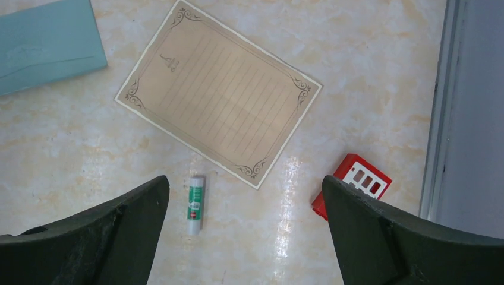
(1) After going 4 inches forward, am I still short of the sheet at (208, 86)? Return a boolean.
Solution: True
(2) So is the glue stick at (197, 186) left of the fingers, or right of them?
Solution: left
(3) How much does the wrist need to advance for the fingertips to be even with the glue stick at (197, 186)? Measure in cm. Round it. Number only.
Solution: 11
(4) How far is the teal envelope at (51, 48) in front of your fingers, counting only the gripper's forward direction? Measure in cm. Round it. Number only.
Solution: 28
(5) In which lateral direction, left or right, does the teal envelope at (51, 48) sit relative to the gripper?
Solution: left
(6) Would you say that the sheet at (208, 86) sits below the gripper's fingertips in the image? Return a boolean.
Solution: False
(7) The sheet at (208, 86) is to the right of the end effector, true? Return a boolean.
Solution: False
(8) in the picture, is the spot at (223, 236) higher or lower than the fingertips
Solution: Lower
